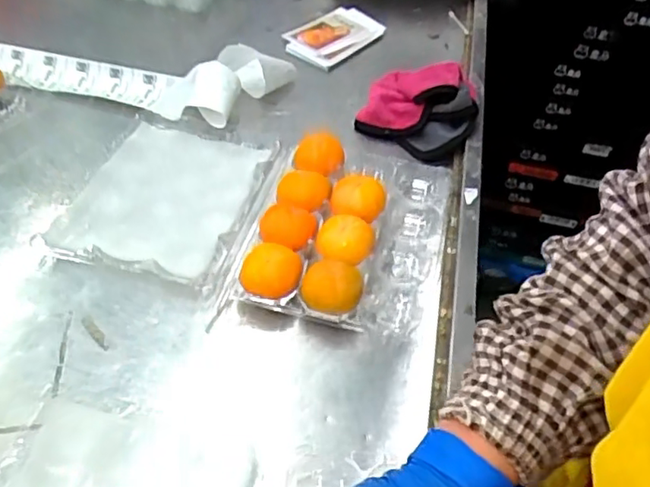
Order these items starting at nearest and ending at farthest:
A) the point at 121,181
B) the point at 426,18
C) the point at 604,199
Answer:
the point at 604,199, the point at 121,181, the point at 426,18

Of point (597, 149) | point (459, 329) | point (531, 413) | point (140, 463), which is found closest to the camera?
point (531, 413)

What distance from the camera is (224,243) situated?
0.539 metres

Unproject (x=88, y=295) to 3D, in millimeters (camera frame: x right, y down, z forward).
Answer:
(-199, 44, 509)

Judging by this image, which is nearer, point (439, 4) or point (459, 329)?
point (459, 329)

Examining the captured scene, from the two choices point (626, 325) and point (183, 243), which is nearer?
point (626, 325)

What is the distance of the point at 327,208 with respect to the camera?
0.555m

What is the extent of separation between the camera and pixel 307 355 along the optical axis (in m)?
0.502

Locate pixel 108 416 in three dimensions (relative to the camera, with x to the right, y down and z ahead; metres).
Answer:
(-0.153, 0.122, 0.429)

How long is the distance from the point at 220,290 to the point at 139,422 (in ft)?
0.432

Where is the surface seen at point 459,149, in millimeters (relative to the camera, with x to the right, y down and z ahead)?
(147, -103, 663)

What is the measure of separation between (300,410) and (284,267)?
4.60 inches

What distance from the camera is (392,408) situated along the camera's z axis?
477 mm

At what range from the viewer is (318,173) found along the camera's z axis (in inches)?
23.35

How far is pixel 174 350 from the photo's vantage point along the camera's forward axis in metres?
0.484

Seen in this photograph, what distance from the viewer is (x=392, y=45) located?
32.32 inches

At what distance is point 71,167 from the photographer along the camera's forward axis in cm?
61.1

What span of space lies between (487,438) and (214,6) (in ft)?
2.239

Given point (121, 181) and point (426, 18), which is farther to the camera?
point (426, 18)

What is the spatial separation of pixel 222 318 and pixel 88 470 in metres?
0.155

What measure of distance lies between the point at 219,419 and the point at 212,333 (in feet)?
0.272

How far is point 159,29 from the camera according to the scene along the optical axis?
824mm

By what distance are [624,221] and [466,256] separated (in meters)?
0.226
